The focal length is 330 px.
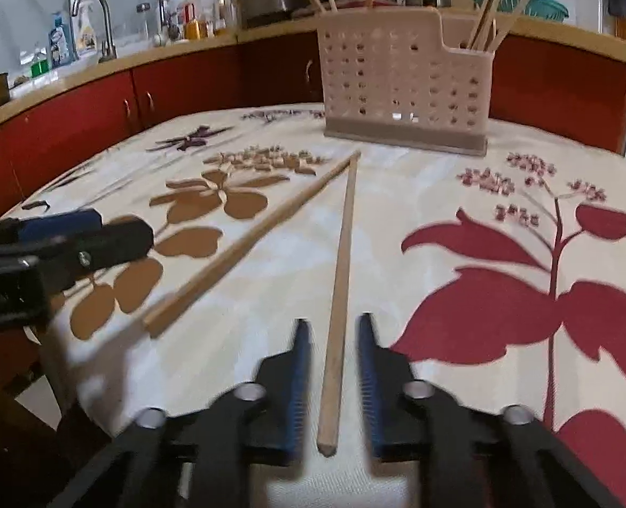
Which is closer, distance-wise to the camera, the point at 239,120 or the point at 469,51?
the point at 469,51

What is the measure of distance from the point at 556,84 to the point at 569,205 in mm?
420

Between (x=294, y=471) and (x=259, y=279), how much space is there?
9.9 centimetres

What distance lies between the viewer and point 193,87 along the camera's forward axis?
871mm

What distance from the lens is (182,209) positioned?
243 mm

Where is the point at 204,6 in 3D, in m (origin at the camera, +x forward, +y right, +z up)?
(1.089, -0.505, 1.096)

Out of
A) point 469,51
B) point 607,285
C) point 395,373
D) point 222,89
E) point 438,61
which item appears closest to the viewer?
point 395,373

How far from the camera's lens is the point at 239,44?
0.902m

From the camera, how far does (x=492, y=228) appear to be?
0.186m

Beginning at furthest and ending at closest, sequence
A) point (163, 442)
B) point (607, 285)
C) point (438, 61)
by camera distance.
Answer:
point (438, 61)
point (607, 285)
point (163, 442)

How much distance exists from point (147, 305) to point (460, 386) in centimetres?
15.5

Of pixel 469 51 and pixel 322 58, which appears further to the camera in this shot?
pixel 322 58

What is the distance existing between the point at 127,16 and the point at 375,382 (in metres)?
1.855

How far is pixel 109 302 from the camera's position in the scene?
16.3cm

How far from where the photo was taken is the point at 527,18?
36.8cm

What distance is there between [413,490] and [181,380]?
0.097 metres

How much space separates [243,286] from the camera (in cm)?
16.5

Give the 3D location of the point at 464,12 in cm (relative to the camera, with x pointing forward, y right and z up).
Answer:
(44.9, 28.3, 46.4)

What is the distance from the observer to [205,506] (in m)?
0.047

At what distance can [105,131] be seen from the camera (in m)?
0.720

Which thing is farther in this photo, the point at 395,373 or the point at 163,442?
the point at 395,373

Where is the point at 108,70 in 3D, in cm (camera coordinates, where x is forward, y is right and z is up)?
(64.6, -55.5, 48.2)

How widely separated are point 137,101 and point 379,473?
38.77 inches
